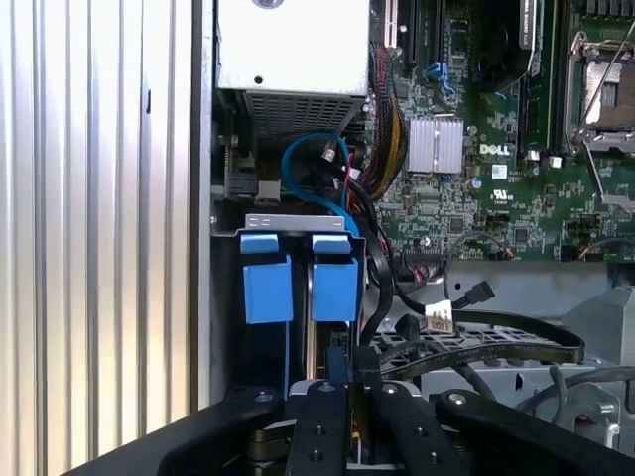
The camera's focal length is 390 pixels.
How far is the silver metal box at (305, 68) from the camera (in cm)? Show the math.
Physical size ≈ 6.1 cm
Opposite edges: (218, 68), (367, 68)
Apparent size = 367 − 218 = 149 px
Depth = focal length × physical size / apparent size = 390 × 6.1 / 149 = 16.0 cm
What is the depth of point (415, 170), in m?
0.31
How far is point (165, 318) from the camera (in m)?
0.32
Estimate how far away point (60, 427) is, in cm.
31.7
